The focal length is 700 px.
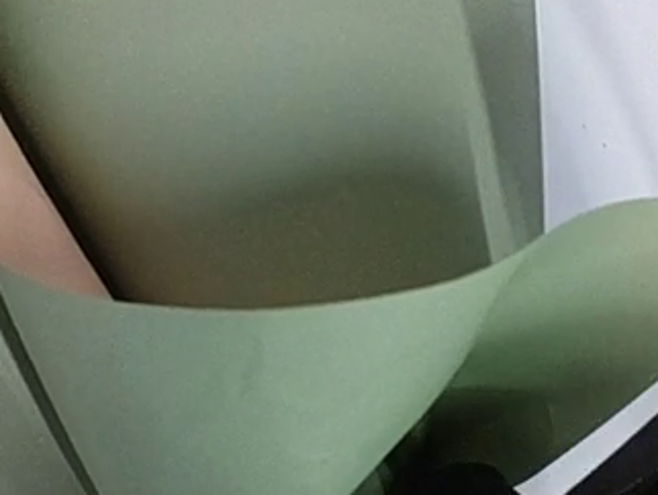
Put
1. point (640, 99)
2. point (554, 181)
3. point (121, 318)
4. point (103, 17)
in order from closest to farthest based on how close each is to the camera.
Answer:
point (121, 318), point (103, 17), point (554, 181), point (640, 99)

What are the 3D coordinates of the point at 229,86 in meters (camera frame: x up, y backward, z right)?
(0.028, -0.119, -0.017)

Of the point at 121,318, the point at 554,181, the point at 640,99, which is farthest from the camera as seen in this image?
the point at 640,99

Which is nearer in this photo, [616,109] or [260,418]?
[260,418]

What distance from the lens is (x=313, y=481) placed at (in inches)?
3.16

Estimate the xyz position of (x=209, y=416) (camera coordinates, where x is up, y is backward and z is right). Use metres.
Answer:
(-0.018, -0.073, -0.013)

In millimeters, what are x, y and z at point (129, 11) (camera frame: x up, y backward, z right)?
(39, -109, -33)

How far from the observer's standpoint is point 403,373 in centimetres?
7.6

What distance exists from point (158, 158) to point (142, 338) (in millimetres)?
53

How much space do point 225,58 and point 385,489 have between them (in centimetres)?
7.8

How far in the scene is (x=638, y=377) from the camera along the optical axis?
4.62 inches

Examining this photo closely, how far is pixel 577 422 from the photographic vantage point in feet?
0.41

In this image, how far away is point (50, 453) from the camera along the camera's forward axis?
9.7 cm

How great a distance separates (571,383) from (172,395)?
78mm

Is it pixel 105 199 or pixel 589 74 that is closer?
pixel 105 199

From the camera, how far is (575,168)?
0.24m

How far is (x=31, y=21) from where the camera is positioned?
0.10 metres

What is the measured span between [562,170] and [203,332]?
20.0 cm

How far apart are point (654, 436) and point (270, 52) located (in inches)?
4.26

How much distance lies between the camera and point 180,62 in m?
0.11

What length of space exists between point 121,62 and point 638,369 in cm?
10.5

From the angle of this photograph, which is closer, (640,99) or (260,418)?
(260,418)

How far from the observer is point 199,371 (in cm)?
7.0
